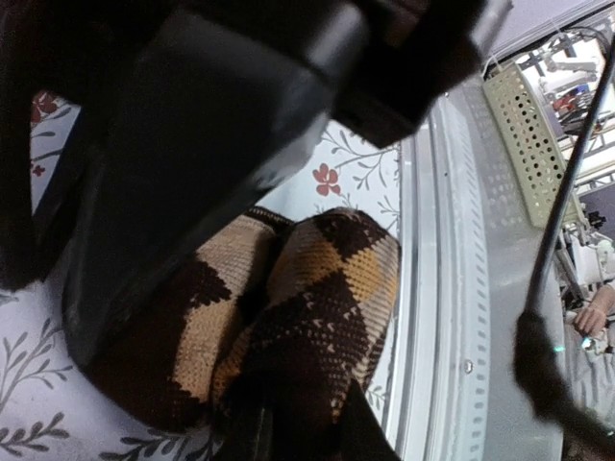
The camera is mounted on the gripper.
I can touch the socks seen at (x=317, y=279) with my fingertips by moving 0 centimeters to the right, 3 centimeters up and 1 centimeter forward.
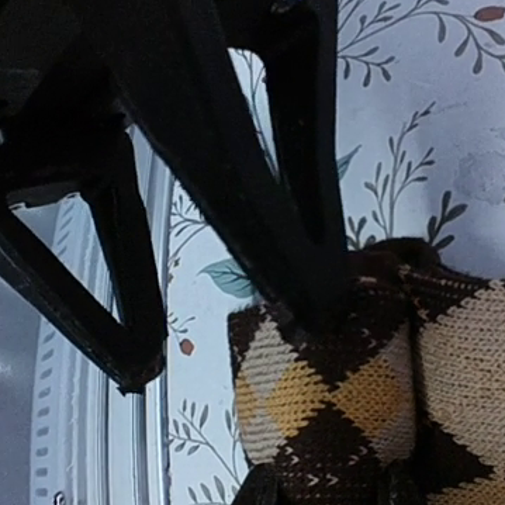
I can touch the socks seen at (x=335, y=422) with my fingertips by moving 0 centimeters to the right, 2 centimeters up and 0 centimeters back.
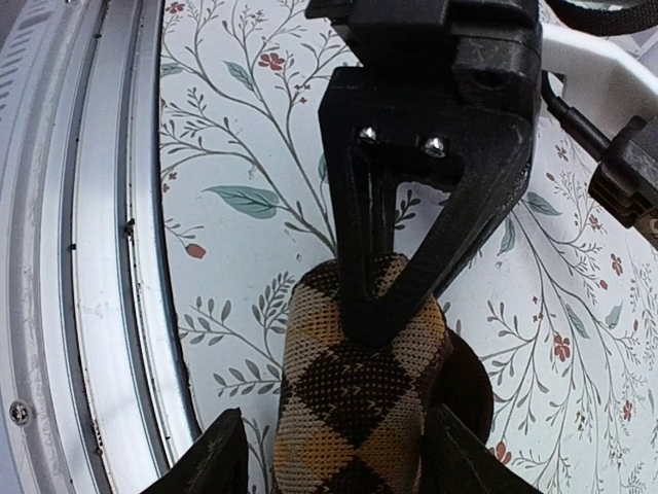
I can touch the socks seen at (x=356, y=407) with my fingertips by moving 1 centimeter to the right, 1 centimeter up and 0 centimeters back.
